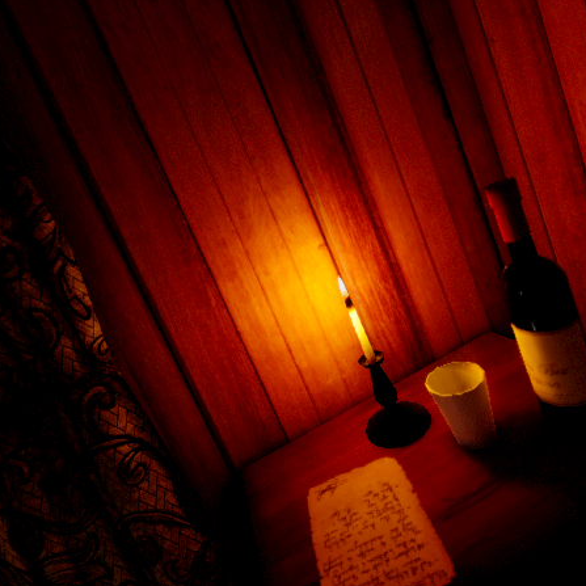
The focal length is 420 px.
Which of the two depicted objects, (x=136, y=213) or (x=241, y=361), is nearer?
(x=136, y=213)

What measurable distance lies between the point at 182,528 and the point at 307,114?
0.98m

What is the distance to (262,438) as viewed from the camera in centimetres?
113

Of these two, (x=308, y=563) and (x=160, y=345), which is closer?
(x=308, y=563)

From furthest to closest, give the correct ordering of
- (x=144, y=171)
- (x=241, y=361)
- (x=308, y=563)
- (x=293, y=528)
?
(x=241, y=361) > (x=144, y=171) > (x=293, y=528) > (x=308, y=563)

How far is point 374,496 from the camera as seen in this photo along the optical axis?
86 centimetres

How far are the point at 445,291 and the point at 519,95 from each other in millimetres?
535

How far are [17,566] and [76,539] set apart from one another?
113mm

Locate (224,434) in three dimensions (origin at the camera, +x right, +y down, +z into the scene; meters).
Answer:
(-0.17, 0.35, 1.10)

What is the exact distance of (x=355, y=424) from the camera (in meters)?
1.09

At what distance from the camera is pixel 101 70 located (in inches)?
34.5

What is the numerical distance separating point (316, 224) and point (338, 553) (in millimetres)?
682

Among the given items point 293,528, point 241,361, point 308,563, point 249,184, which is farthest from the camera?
point 241,361

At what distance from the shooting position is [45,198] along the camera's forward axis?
897 mm

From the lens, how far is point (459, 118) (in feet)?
3.64

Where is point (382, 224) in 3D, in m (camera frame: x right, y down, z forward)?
(0.24, -0.19, 1.11)

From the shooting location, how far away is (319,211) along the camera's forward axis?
1.06 m

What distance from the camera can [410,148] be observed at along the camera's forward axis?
1.09 metres

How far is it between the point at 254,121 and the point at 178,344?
1.87 ft

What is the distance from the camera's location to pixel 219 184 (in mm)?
983

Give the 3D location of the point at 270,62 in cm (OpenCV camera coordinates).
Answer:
(-5, -56, 96)

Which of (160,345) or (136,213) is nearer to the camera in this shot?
(136,213)

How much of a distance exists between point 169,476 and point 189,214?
0.58 meters
